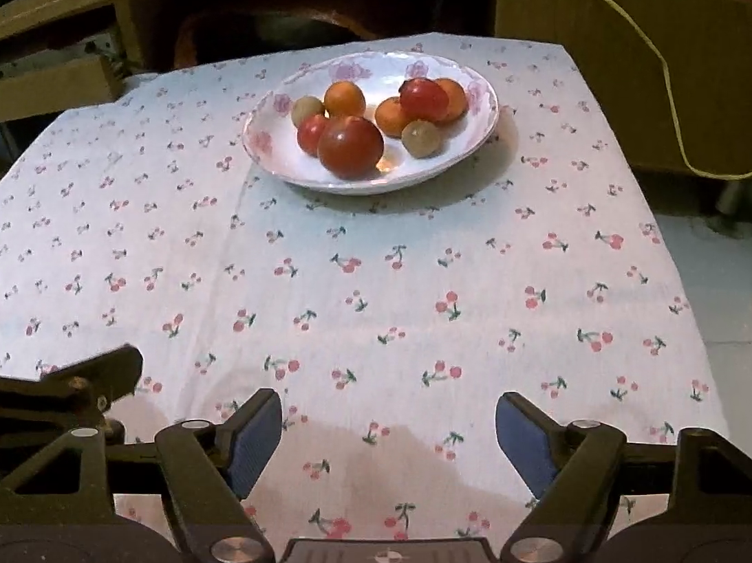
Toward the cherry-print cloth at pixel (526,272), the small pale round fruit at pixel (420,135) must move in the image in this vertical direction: down.
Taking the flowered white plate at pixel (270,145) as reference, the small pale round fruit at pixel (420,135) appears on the right side in the photo.
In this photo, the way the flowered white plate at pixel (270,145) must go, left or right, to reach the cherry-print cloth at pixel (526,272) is right.
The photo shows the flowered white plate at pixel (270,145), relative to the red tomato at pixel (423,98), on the left.
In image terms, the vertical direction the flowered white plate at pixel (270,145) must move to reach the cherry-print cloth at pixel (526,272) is down.
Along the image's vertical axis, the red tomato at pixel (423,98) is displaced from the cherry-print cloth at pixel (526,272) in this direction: up.
